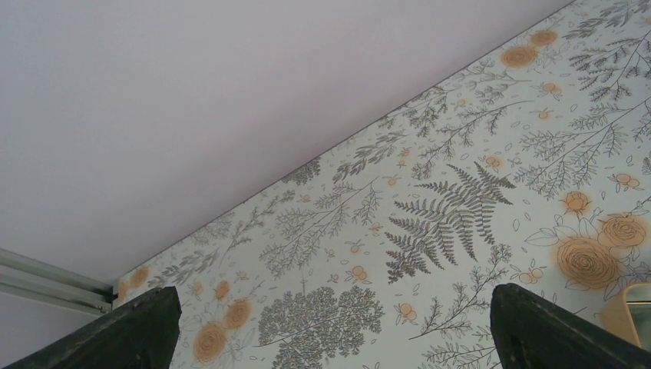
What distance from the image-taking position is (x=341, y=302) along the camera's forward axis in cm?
32.6

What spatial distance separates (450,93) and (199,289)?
392 millimetres

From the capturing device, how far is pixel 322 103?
0.41m

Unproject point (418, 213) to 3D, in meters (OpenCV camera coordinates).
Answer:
(0.095, 0.031, 0.348)

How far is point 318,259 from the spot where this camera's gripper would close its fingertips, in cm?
27.0

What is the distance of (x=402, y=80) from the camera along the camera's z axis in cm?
42.8

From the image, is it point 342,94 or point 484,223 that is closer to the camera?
point 484,223

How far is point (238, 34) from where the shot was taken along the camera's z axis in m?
0.32

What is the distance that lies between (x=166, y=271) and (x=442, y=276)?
1.113 feet

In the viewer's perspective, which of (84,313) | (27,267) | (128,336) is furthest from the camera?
(84,313)

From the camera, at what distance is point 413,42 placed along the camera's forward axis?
1.296 ft

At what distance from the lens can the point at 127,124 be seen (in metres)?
0.34

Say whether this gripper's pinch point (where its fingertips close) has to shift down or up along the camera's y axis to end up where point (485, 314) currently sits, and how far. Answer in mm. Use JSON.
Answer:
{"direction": "down", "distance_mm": 75}

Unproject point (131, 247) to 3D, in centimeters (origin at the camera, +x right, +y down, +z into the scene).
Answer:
(-26.3, 8.5, 44.4)

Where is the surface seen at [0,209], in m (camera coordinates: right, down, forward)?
(-0.342, 0.027, 0.345)

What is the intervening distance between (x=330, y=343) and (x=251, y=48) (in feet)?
0.97

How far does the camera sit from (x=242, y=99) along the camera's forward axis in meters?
0.37

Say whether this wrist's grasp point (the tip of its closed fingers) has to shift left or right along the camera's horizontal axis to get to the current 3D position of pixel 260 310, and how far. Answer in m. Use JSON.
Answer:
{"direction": "left", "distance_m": 0.072}

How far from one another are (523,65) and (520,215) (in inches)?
8.09

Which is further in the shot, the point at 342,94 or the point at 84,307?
the point at 84,307

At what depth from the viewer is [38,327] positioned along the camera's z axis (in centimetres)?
38.3

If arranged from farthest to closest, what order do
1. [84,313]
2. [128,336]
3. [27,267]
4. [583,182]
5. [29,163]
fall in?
[84,313]
[27,267]
[29,163]
[583,182]
[128,336]

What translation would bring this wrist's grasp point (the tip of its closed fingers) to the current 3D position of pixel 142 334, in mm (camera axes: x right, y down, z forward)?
(-45, 1, -18)

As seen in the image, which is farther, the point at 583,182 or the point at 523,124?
the point at 523,124

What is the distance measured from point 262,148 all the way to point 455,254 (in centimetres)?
25.4

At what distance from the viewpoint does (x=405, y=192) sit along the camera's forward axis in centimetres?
36.7

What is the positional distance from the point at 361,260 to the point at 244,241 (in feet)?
0.50
